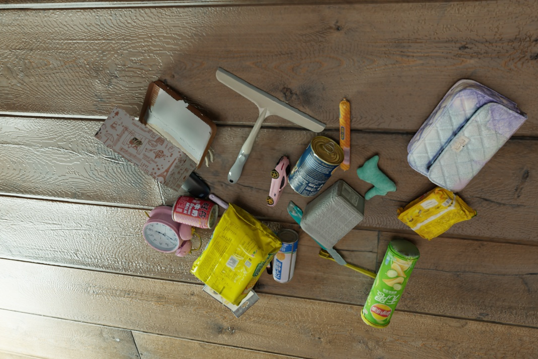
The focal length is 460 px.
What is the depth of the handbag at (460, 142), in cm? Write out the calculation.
Edge pixels: (498, 93), (431, 181)
Real size ≈ 20.4 cm
Size in pixels = √((498 − 431)² + (181 − 93)²) = 111 px
Distance from the camera = focal length × real size / size in pixels = 460 × 20.4 / 111 = 84.5 cm
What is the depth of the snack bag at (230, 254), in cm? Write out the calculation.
Edge pixels: (258, 220), (211, 288)
Real size ≈ 19.7 cm
Size in pixels = √((258 − 211)² + (288 − 220)²) = 83 px
Distance from the camera = focal length × real size / size in pixels = 460 × 19.7 / 83 = 109.2 cm
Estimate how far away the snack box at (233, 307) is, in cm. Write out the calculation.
Edge pixels: (205, 284), (242, 314)
Real size ≈ 12.7 cm
Size in pixels = √((242 − 205)² + (314 − 284)²) = 48 px
Distance from the camera = focal length × real size / size in pixels = 460 × 12.7 / 48 = 121.7 cm
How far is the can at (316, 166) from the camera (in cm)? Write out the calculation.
Edge pixels: (334, 140), (297, 193)
Real size ≈ 13.2 cm
Size in pixels = √((334 − 297)² + (193 − 140)²) = 65 px
Distance from the camera = focal length × real size / size in pixels = 460 × 13.2 / 65 = 93.4 cm
